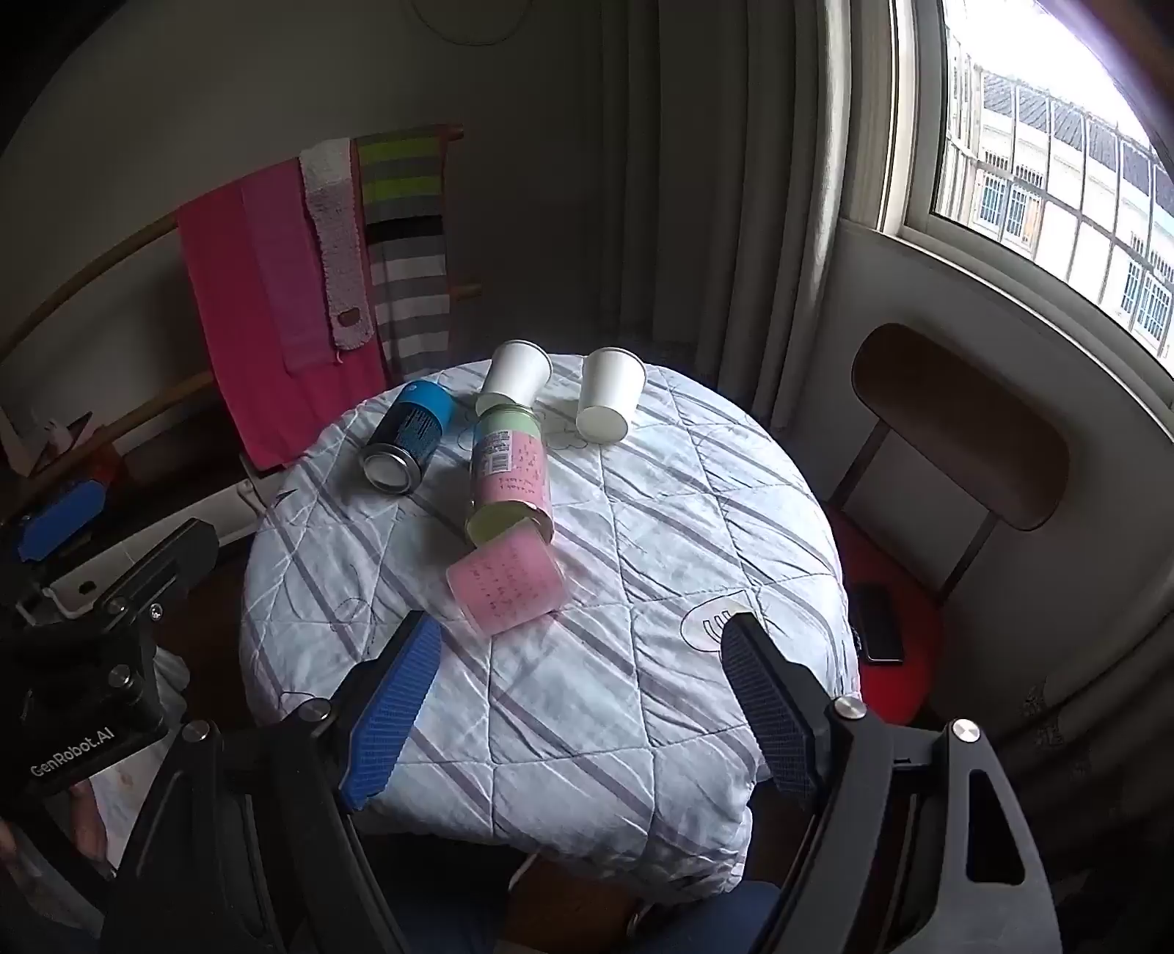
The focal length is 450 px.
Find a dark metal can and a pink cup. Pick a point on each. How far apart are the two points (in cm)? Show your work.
Dark metal can: at (397, 455), depth ~ 38.0 cm
Pink cup: at (511, 581), depth ~ 27.9 cm
Difference across the image ~ 15.1 cm
Depth difference = 38.0 - 27.9 = 10.1 cm
Total distance = sqrt(difference across the image**2 + depth difference**2) = sqrt(15.1**2 + 10.1**2) = 18.2 cm
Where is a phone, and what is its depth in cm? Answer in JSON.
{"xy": [874, 621], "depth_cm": 59.5}
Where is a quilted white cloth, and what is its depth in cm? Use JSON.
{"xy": [588, 737], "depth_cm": 25.0}
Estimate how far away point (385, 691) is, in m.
0.084
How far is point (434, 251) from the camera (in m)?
0.993
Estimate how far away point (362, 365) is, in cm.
107.3
